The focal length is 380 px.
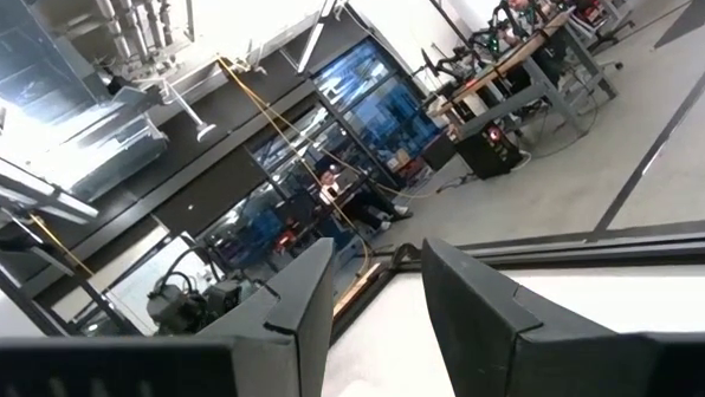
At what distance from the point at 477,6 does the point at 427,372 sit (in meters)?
4.66

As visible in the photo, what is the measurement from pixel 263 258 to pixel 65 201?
1.98 meters

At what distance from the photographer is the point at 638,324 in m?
0.32

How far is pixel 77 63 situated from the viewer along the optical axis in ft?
9.17

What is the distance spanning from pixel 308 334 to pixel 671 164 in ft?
8.21

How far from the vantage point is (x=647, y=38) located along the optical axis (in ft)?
12.63

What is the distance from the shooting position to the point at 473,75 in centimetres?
353.9

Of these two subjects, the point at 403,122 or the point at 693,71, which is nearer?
the point at 693,71

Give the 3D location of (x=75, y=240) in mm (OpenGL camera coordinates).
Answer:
(-2902, -439, -4005)

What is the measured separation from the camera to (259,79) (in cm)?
464.7

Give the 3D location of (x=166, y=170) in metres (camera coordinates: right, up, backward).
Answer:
(-2.079, 0.312, -4.292)

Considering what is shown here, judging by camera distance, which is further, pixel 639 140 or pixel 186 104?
pixel 186 104

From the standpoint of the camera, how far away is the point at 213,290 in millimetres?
637

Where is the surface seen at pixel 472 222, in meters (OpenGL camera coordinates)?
(1.008, -0.202, -3.248)

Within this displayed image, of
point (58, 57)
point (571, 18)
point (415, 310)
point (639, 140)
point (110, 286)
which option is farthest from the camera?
point (110, 286)

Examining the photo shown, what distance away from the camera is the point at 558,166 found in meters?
2.93

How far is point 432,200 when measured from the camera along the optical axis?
15.556 feet

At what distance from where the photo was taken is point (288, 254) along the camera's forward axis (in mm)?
4541

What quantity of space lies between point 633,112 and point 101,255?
4993 mm

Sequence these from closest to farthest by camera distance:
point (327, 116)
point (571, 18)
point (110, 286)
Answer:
point (571, 18)
point (110, 286)
point (327, 116)

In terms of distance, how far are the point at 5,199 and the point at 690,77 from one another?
525.1cm

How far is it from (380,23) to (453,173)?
2100 mm

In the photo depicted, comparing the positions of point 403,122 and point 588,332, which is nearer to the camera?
point 588,332
